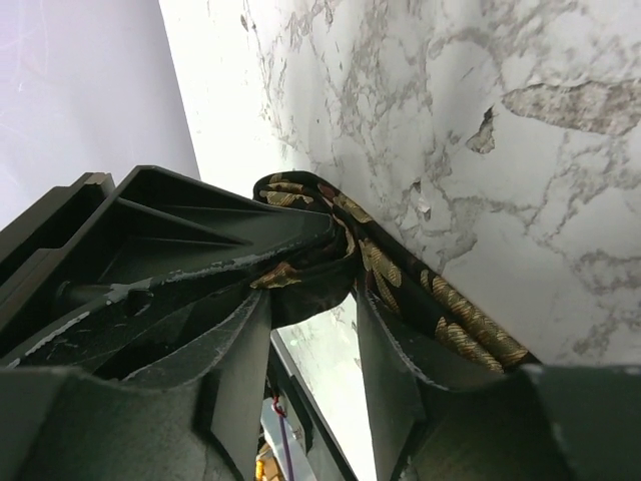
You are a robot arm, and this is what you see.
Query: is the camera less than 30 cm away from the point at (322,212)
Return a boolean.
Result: True
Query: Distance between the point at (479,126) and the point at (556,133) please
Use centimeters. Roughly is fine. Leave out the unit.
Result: 2
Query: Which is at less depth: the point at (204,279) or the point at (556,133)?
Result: point at (556,133)
